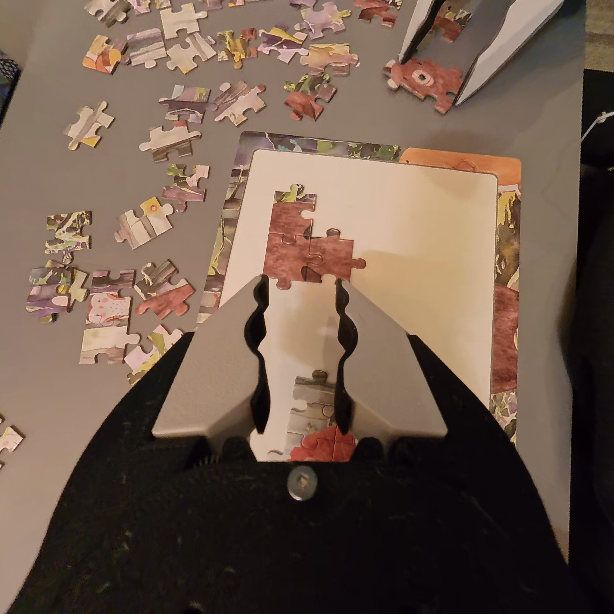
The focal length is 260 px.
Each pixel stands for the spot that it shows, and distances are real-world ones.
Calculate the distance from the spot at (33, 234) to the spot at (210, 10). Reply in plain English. The vector from the spot at (33, 234) to the spot at (210, 10) has a length of 24.8 cm.
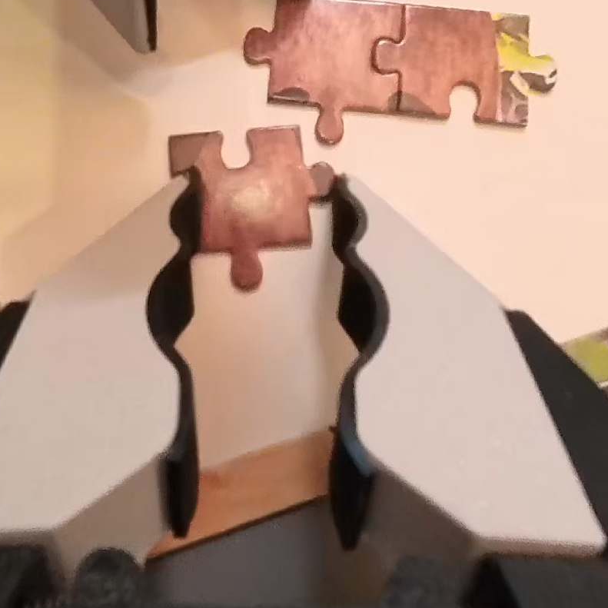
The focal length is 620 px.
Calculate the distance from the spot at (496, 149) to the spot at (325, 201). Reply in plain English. The vector from the spot at (496, 149) to the spot at (325, 201) has a length of 4.7 cm.
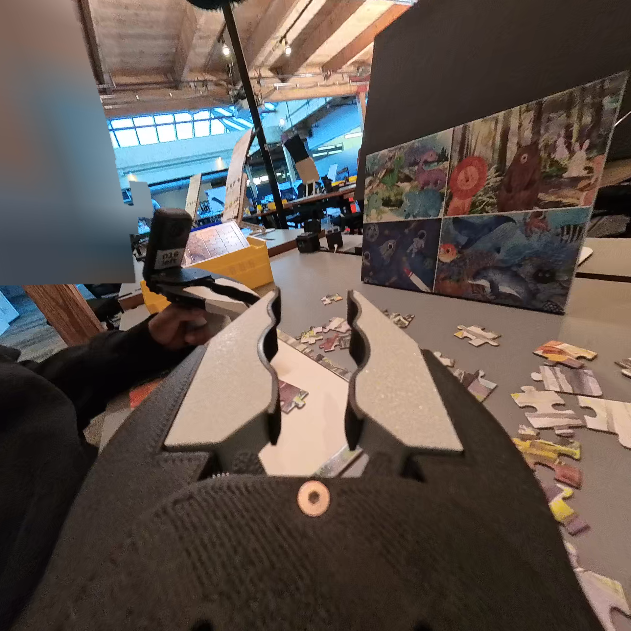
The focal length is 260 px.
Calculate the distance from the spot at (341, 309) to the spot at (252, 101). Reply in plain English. The vector from the spot at (341, 309) to the spot at (252, 101) has a length of 178.6 cm.
